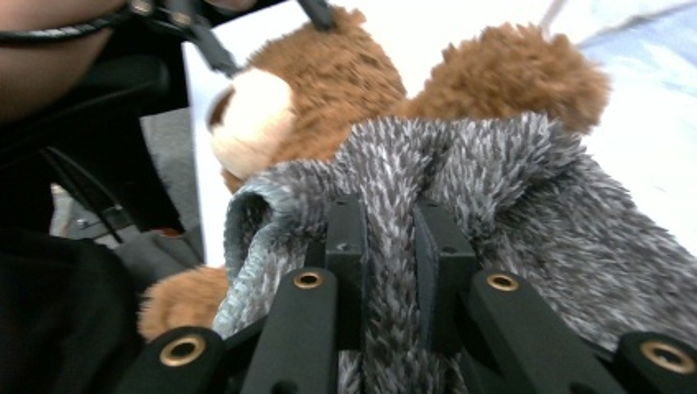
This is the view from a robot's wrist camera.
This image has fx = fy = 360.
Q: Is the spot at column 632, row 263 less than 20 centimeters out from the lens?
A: Yes.
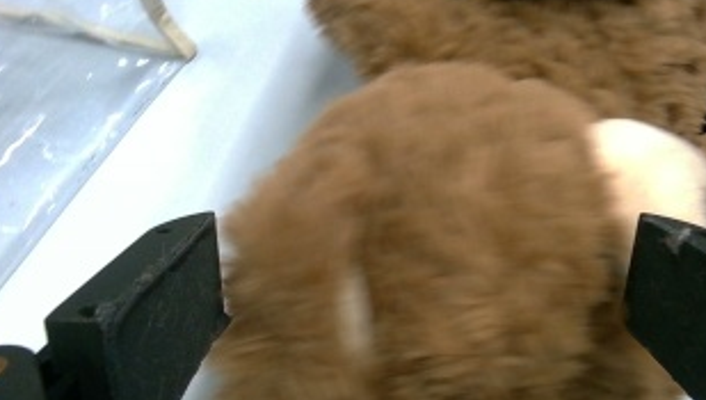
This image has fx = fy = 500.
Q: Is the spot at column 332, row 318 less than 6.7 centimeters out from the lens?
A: No.
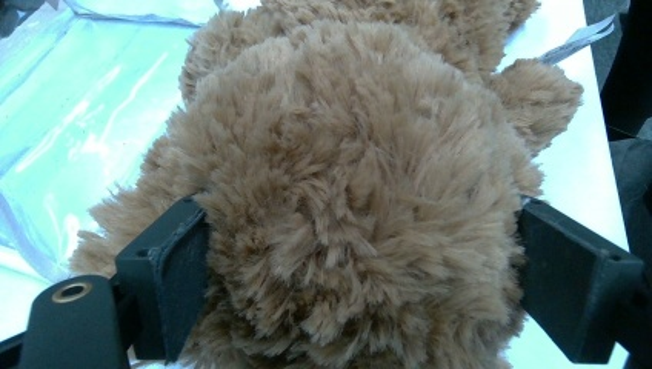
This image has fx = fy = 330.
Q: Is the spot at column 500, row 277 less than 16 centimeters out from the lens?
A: Yes.
